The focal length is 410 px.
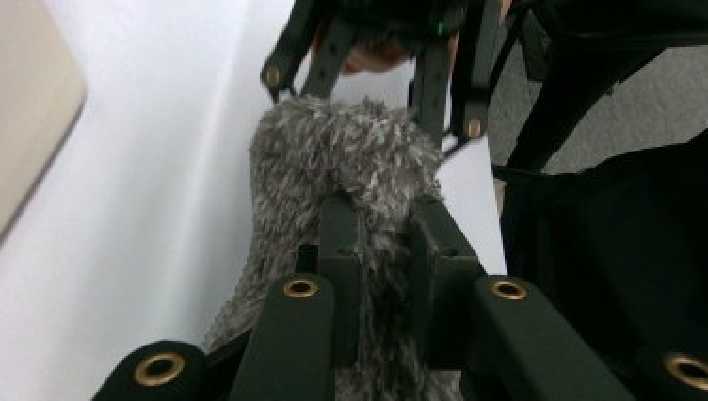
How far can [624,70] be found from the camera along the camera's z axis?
0.449 meters

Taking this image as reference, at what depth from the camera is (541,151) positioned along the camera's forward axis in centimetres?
58.6

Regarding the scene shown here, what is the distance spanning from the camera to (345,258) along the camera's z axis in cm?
7.8

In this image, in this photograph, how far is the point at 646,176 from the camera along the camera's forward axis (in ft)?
1.282

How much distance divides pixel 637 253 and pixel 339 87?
0.916ft

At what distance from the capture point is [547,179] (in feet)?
1.586

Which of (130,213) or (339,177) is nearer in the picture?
(339,177)

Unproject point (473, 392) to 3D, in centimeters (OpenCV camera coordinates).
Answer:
(2.1, 3.3, 7.1)

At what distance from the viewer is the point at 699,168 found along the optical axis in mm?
347

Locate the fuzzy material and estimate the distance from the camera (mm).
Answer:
(358, 172), 100 mm

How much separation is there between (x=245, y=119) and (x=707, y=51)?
6.303 feet

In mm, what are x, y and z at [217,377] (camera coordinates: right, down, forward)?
(-21, 27, 62)

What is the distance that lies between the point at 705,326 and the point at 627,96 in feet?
4.329

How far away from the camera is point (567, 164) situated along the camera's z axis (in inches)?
47.18

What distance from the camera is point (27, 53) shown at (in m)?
0.217

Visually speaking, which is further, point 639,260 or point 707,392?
point 639,260

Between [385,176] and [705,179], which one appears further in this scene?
[705,179]

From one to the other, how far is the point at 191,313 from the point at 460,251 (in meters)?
0.202
